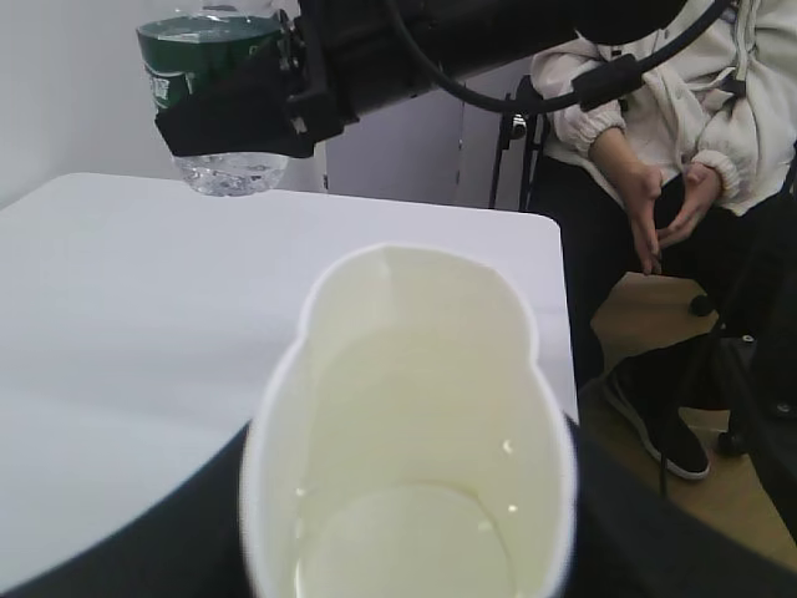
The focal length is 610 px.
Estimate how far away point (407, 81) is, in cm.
28.2
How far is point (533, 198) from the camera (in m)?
1.32
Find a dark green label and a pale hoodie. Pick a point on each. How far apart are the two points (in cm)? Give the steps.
Dark green label: pixel (189, 52), depth ≈ 28.1 cm
Pale hoodie: pixel (679, 121), depth ≈ 109.6 cm
Offset across the image ≈ 61.8 cm
Depth offset = 109.6 - 28.1 = 81.5 cm
Total distance = sqrt(offset across the image^2 + depth offset^2) = sqrt(61.8^2 + 81.5^2) = 102.3 cm
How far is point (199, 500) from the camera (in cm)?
8.2
